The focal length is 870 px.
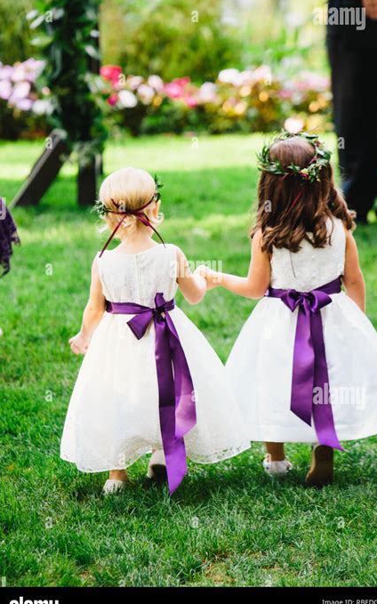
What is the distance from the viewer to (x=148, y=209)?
275cm

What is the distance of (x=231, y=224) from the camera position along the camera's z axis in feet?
19.9

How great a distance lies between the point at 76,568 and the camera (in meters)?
2.36

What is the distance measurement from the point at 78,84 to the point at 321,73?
19.1 ft

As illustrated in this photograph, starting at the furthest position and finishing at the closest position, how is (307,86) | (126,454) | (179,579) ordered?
(307,86) > (126,454) > (179,579)

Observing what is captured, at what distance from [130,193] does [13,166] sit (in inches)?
237

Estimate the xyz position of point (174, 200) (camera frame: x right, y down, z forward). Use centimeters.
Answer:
(-11, -77, 663)

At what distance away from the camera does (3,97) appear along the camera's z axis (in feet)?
33.1

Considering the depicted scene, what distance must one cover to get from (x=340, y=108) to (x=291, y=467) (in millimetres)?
3711

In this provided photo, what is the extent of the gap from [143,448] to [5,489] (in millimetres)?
451

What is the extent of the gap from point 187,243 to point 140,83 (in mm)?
6181

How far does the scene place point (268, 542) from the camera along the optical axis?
2472 mm

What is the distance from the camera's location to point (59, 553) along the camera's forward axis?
7.90ft

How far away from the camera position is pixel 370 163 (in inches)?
241

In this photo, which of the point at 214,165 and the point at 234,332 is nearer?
the point at 234,332

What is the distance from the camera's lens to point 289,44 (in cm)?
1226

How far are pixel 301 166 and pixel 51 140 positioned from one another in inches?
153

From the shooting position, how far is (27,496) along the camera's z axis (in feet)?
8.96

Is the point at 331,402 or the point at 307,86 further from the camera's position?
the point at 307,86

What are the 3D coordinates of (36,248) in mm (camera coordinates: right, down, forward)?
(-947, -333, 5442)

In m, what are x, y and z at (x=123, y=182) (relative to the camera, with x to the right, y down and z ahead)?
(-0.20, -0.37, 2.70)

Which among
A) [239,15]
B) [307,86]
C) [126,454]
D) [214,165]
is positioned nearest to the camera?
[126,454]

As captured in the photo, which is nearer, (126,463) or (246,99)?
(126,463)
